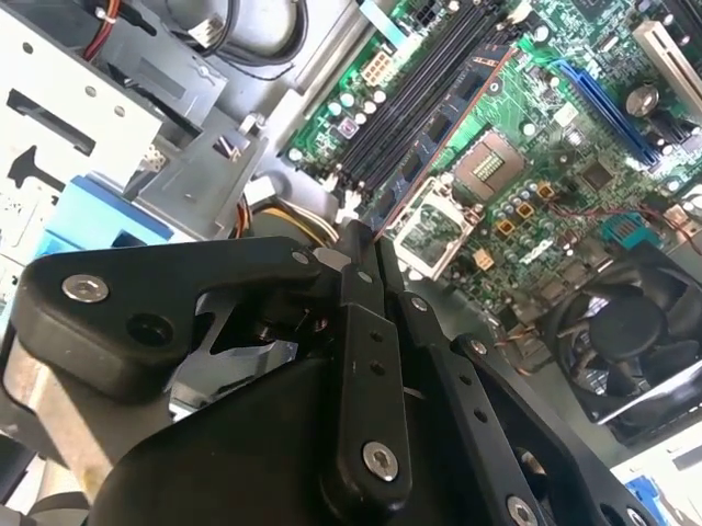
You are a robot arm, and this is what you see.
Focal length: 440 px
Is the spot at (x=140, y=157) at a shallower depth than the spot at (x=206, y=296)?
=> No.
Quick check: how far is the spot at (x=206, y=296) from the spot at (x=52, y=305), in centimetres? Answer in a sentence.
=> The real-world distance between the spot at (x=206, y=296) and the spot at (x=52, y=305) is approximately 2.7 centimetres.
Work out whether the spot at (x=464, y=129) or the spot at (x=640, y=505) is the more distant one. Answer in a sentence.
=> Comparing the spot at (x=640, y=505) and the spot at (x=464, y=129), the more distant object is the spot at (x=464, y=129).
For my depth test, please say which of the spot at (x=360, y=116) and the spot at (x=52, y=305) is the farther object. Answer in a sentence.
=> Of the pair the spot at (x=360, y=116) and the spot at (x=52, y=305), the one farther out is the spot at (x=360, y=116).
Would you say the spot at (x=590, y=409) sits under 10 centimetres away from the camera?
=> No.
